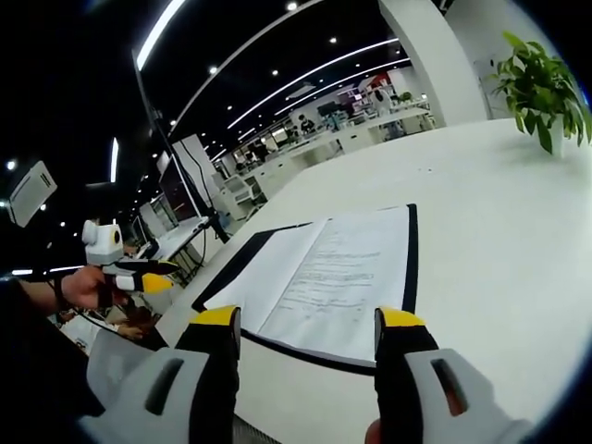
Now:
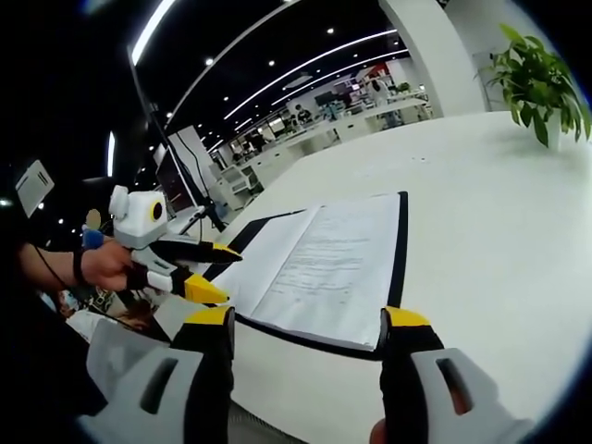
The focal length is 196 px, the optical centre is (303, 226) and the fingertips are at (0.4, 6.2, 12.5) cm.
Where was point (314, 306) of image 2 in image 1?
[325, 324]
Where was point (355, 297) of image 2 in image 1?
[368, 314]
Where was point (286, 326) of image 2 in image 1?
[295, 343]
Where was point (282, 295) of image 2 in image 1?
[291, 311]
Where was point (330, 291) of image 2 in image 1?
[342, 308]
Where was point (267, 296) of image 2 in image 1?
[275, 312]
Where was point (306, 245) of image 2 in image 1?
[314, 260]
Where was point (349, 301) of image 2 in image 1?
[362, 319]
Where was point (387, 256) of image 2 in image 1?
[398, 271]
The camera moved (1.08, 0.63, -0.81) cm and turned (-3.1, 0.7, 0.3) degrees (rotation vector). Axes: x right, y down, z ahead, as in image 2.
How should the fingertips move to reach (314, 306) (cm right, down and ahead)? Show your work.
In image 1: (325, 324)
Lens distortion: small
Without the rotation = (325, 324) rotated by (3.1, -0.7, -0.3) degrees = (323, 311)
Disparity in x = 323 - 314 = 9 px, too small to triangulate
Depth by eye ≈ 23.0 cm
Right of the camera ≈ 1.4 cm
Down from the camera ≈ 10.0 cm
From the fingertips = (right, down, depth) - fingertips = (1.4, 10.0, 23.0) - (0.4, 6.2, 12.5) = (1.0, 3.8, 10.5) cm
Between the fingers? no
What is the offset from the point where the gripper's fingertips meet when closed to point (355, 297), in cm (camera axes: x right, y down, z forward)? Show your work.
In image 1: (368, 314)
Lens distortion: too large to triangulate
Depth by eye ≈ 21.3 cm
Right of the camera ≈ 6.1 cm
Down from the camera ≈ 8.3 cm
From the fingertips = (right, down, depth) - fingertips = (6.1, 8.3, 21.3) - (0.4, 6.2, 12.5) = (5.7, 2.1, 8.8) cm
Between the fingers? no
